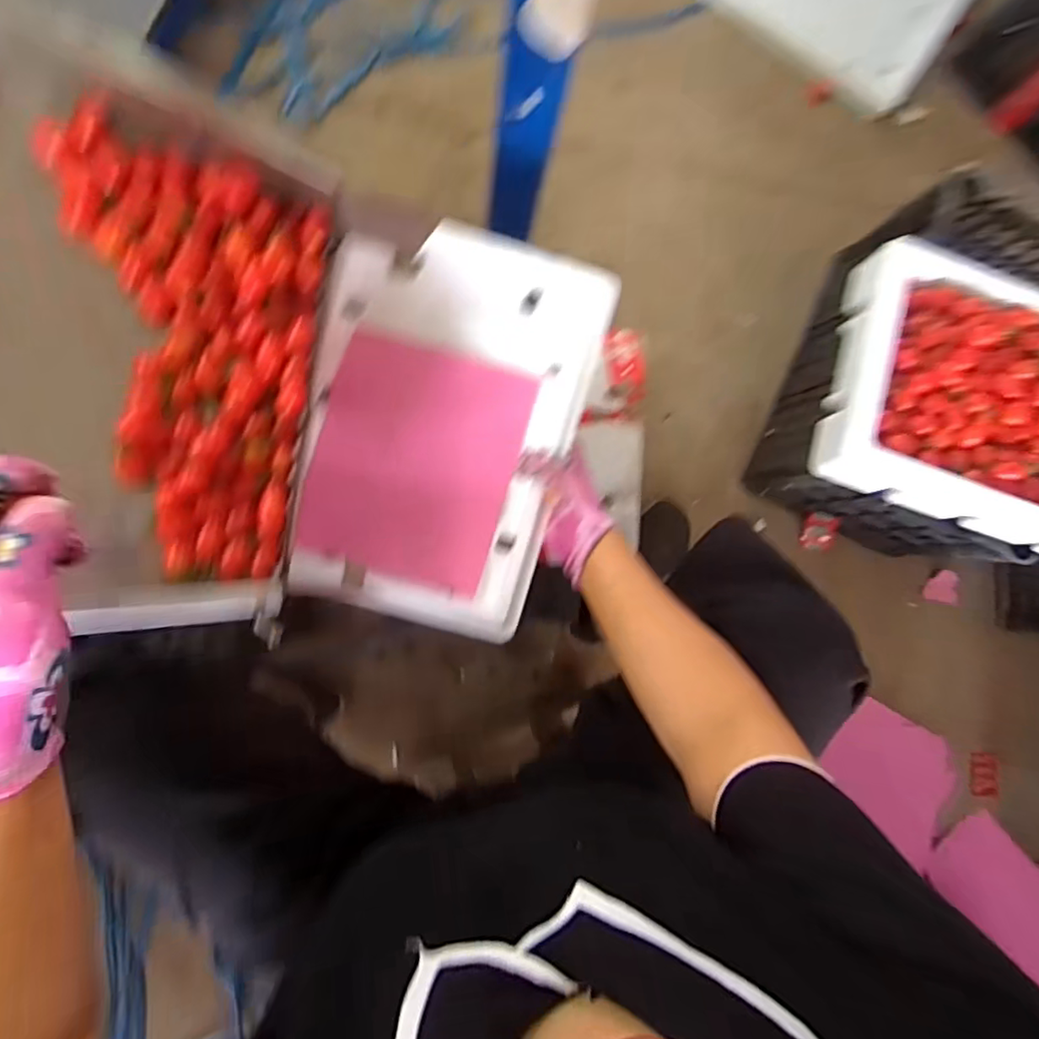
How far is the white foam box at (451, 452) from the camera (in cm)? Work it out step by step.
Opposite edges: (488, 233), (388, 614)
Actual size ≈ 37.4 cm
Size in pixels = √((488 - 388)² + (614 - 233)²) = 394 px
Focal length ≈ 610 px
Depth = focal length · actual size / size in pixels = 610 · 37.4 / 394 = 57.9 cm
